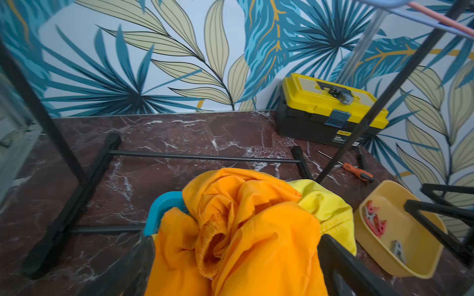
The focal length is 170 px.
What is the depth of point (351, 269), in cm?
6.9
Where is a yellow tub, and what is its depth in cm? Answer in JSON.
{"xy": [422, 247], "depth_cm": 42.3}
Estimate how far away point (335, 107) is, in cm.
54.6
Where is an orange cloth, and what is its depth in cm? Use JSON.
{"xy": [246, 250], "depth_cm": 22.3}
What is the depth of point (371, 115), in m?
0.32
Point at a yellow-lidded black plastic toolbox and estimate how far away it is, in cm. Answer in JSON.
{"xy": [321, 108], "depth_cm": 54.3}
